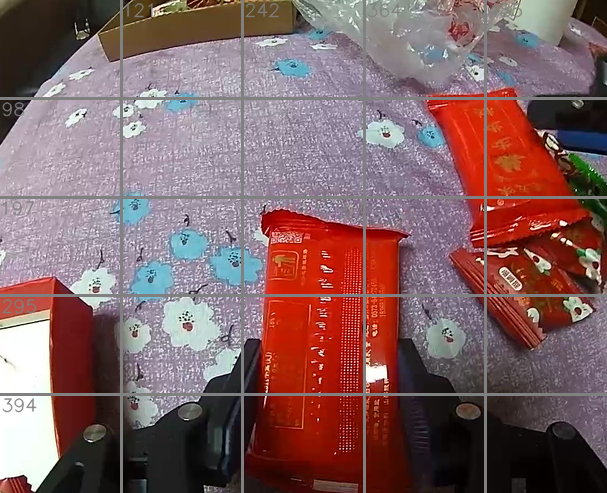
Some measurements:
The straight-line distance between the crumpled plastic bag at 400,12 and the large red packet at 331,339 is twenty-two centimetres.
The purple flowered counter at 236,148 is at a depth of eighteen centimetres.
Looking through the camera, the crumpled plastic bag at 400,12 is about eighteen centimetres away.
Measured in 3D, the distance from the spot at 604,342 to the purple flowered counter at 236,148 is twenty-three centimetres.
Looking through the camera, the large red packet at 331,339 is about eleven centimetres away.
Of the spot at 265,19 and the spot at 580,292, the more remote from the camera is the spot at 265,19.
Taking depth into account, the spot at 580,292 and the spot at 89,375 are twenty-two centimetres apart.
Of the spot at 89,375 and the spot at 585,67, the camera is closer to the spot at 89,375.
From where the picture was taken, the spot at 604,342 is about eleven centimetres away.
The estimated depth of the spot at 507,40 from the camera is twenty-seven centimetres.
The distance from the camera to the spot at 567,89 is twenty-three centimetres.
